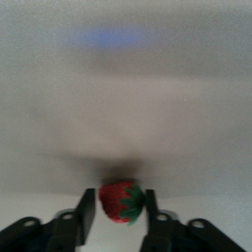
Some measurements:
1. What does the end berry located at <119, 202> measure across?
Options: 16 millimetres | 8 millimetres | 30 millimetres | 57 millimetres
30 millimetres
